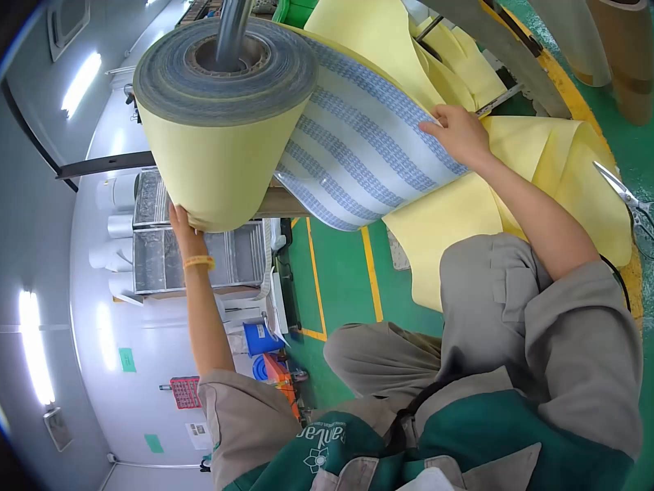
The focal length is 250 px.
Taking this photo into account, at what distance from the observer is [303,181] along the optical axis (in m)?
0.535

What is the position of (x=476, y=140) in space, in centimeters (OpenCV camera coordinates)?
(18.2, -13.2, 25.2)

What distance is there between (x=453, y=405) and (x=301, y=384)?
2244mm

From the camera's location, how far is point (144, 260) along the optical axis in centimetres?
226.0

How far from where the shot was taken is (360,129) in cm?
38.5

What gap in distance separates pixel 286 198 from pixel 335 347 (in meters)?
0.393

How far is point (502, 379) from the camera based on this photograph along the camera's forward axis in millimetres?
177

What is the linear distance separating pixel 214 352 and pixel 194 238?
21.2cm

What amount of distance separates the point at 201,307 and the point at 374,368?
31.9 centimetres

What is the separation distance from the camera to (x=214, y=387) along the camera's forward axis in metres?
0.287

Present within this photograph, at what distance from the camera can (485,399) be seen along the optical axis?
0.161 meters

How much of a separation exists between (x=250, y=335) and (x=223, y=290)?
0.565 m

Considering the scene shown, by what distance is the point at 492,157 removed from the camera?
0.242 metres

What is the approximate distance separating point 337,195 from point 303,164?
3.85 inches

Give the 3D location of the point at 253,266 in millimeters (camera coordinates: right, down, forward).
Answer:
(-860, 239, 2855)

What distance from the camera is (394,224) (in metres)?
0.633

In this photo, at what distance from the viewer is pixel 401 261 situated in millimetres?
758

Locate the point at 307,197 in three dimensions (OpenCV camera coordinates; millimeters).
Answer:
(-43, -106, 554)
